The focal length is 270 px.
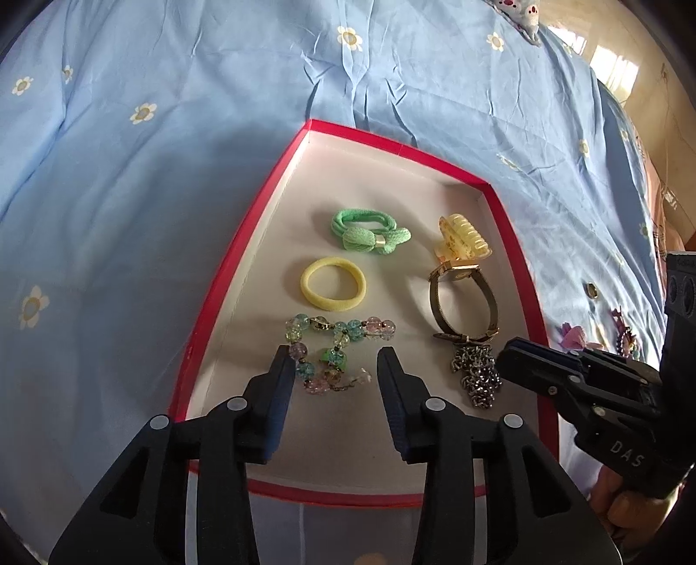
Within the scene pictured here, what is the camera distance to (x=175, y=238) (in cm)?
16.9

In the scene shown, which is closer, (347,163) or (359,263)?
(359,263)

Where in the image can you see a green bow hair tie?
(370, 233)

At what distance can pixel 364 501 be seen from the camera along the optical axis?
0.082m

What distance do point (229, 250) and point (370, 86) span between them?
36.1 cm

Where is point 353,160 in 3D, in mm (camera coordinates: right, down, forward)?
(18, -123, 243)

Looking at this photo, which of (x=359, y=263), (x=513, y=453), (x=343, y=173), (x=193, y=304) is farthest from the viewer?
(x=343, y=173)

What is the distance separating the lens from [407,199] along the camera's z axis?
228 millimetres

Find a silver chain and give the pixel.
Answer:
(476,376)

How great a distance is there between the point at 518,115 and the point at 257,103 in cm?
47.9

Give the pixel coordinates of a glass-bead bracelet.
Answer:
(331,348)

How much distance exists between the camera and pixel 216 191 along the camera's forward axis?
0.203 m

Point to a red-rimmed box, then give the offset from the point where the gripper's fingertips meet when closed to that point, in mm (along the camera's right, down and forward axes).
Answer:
(244,244), offset (-50, -58, 9)

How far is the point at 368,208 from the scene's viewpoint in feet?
0.682

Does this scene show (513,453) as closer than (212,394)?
Yes

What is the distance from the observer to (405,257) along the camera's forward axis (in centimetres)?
18.8

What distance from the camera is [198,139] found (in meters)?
0.248

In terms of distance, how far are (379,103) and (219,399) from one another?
41.8 cm

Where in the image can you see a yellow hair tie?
(333, 284)

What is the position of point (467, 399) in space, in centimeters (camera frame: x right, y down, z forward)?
(7.9, 6.8, 13.6)

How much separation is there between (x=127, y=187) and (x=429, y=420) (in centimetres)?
30.0

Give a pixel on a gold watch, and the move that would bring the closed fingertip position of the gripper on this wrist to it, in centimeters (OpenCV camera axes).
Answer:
[463, 300], offset (9.2, -2.5, 4.7)

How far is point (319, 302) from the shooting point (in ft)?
0.488
